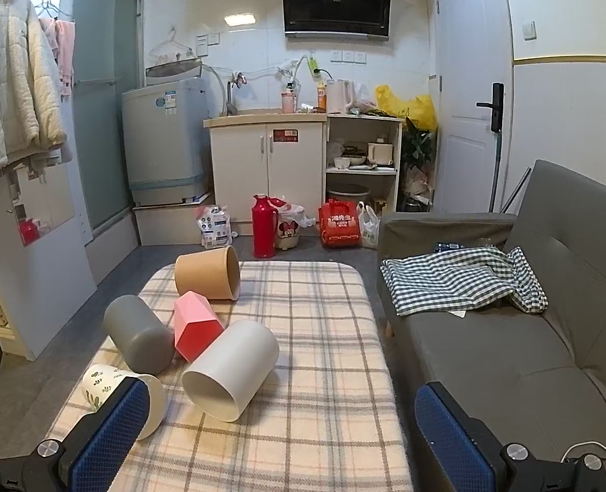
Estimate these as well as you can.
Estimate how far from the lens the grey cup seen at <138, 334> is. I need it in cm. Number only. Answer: 32.1
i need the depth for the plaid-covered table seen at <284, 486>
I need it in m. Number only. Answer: 0.224
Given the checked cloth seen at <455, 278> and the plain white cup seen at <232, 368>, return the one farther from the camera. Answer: checked cloth
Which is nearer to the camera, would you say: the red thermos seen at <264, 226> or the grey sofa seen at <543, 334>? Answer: grey sofa
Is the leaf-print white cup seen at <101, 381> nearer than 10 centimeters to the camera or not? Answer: No
